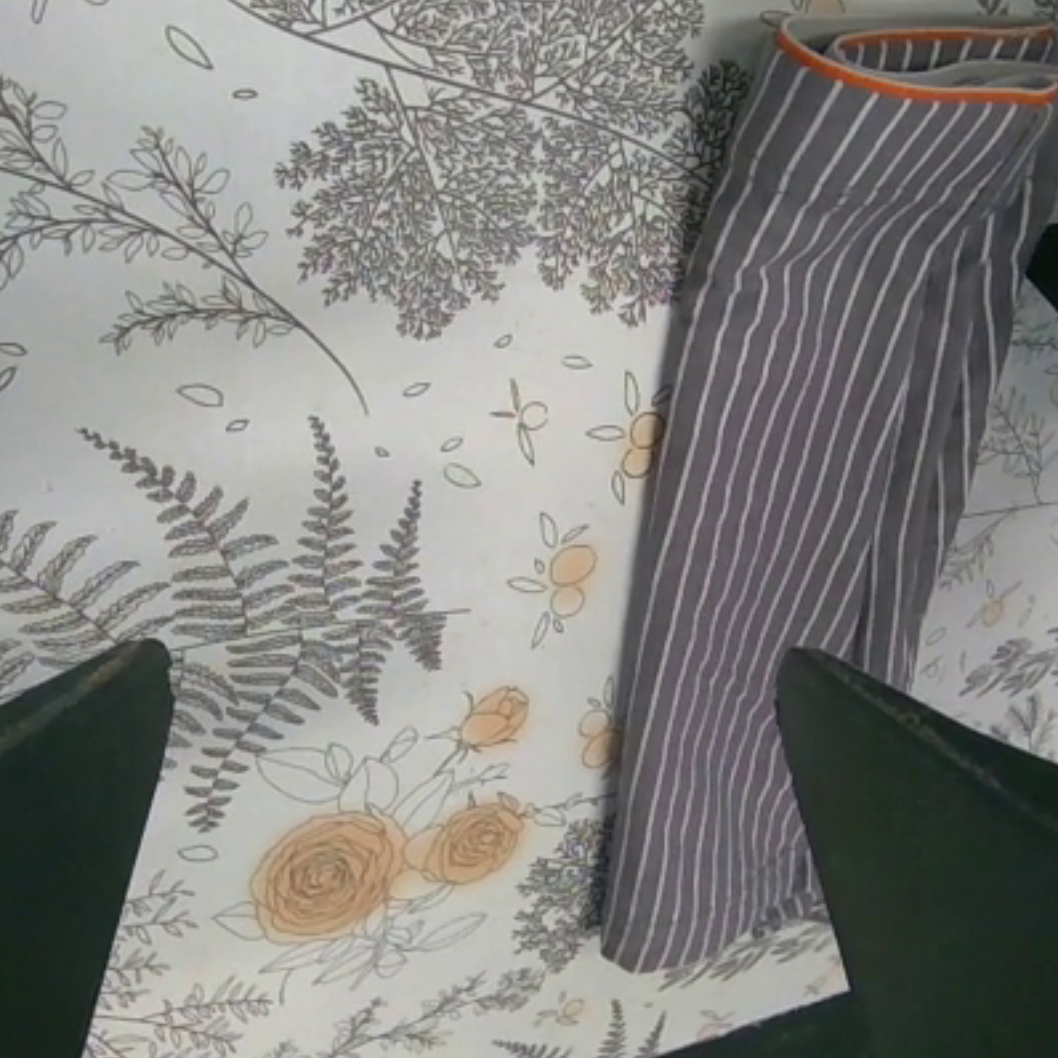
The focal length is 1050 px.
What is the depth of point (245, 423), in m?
0.202
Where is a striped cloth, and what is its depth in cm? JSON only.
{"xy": [902, 150], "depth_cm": 20.8}
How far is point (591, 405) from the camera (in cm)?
23.6
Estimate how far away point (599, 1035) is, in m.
0.343
